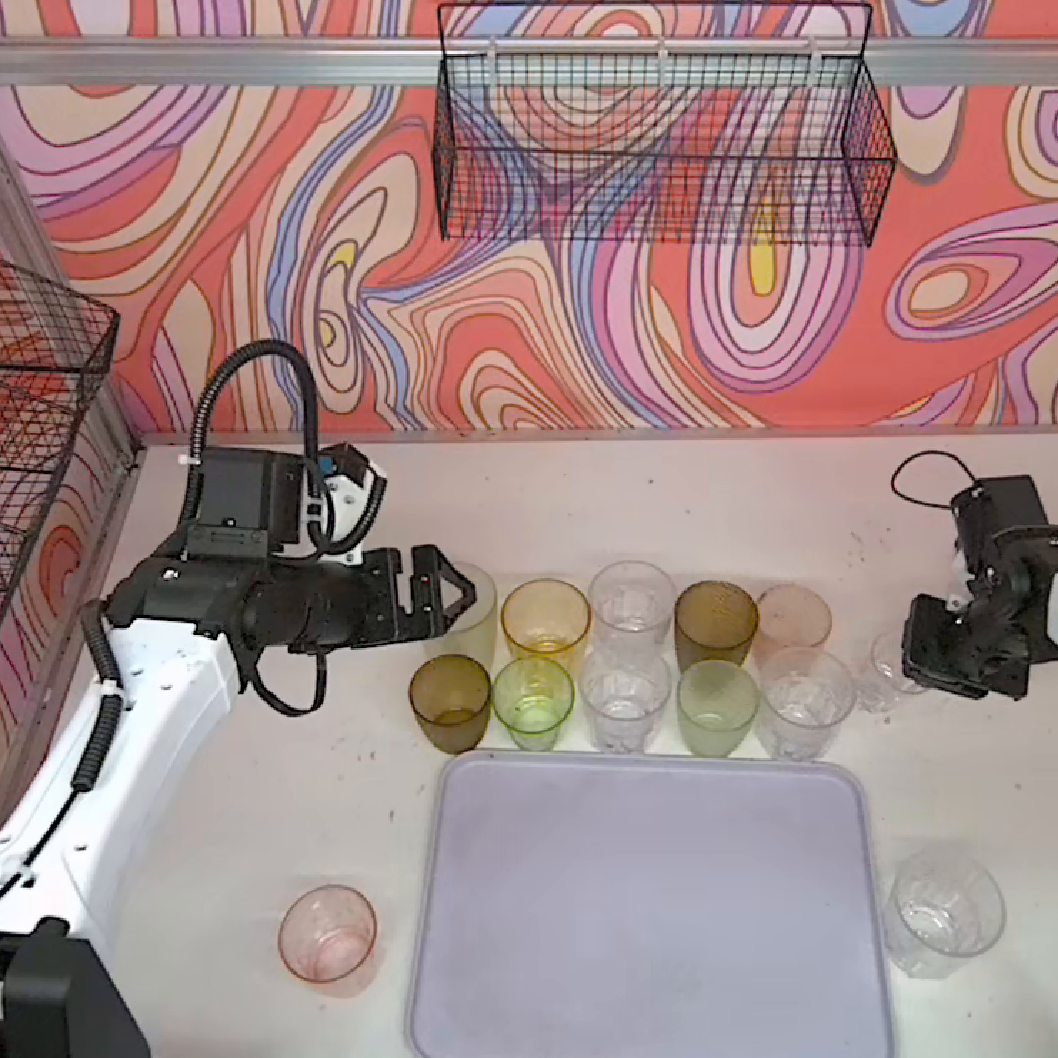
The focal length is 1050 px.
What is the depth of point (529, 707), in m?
0.991
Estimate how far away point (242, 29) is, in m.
0.913
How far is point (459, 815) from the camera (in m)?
0.932
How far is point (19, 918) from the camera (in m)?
0.428
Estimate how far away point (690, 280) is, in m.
1.122
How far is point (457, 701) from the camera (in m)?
0.987
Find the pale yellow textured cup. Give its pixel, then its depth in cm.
(479, 634), 94.3 cm
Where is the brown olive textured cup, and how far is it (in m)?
(714, 617), 0.997 m
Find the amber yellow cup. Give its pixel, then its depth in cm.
(540, 618), 98.8 cm
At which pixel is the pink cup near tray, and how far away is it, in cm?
(329, 934), 86.3 cm
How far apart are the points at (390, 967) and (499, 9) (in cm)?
81.6
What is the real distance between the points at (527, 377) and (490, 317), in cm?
9.6
